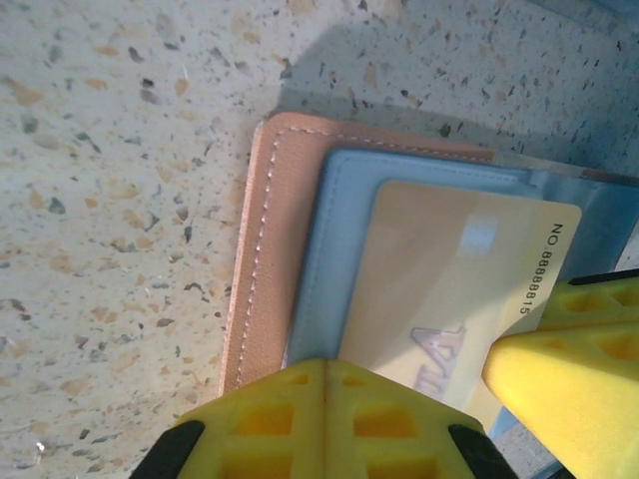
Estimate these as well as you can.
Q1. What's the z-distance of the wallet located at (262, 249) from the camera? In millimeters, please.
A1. About 76 millimeters.

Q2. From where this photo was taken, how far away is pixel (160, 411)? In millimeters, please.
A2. About 82 millimeters.

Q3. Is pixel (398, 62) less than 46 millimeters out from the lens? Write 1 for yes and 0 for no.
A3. 0

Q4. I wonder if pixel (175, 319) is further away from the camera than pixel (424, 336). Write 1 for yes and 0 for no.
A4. 0

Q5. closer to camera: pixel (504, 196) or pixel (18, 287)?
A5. Pixel (18, 287).

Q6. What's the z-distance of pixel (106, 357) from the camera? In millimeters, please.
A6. About 72 millimeters.

